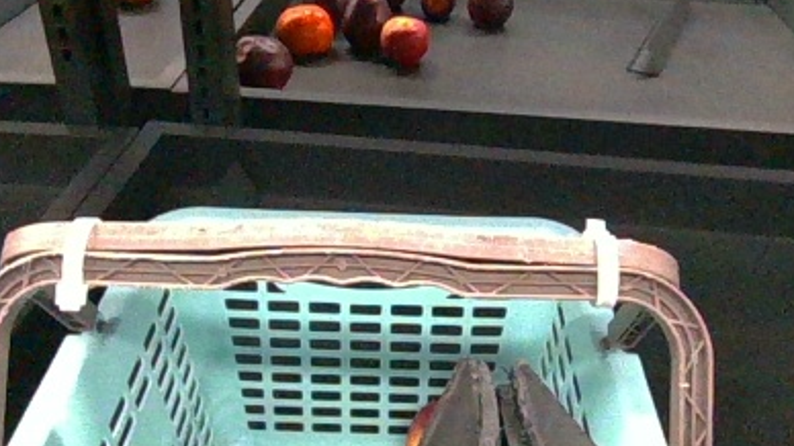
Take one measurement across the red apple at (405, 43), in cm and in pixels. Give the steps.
Actual size ≈ 7.6 cm
Opposite edges: (405, 17), (405, 68)
Apparent size = 68 − 17 = 51 px
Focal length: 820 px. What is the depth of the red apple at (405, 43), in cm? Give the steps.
Depth = focal length × actual size / apparent size = 820 × 7.6 / 51 = 122.2 cm
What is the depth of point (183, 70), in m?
1.062
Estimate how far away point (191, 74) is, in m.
0.875
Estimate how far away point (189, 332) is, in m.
0.540
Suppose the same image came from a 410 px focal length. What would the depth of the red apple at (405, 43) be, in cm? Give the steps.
Depth = focal length × actual size / apparent size = 410 × 7.6 / 51 = 61.1 cm
